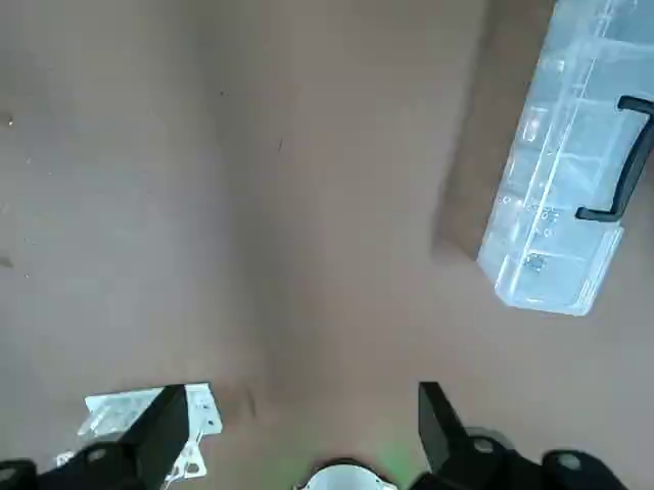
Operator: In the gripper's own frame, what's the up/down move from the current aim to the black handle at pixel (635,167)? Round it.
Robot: 11 centimetres up
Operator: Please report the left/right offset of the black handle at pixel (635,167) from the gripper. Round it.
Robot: 33 centimetres to the right
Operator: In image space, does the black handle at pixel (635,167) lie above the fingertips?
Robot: Yes
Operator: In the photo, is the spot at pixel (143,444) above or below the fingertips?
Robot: Below
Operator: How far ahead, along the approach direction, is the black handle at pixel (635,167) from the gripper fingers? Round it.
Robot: About 27 centimetres
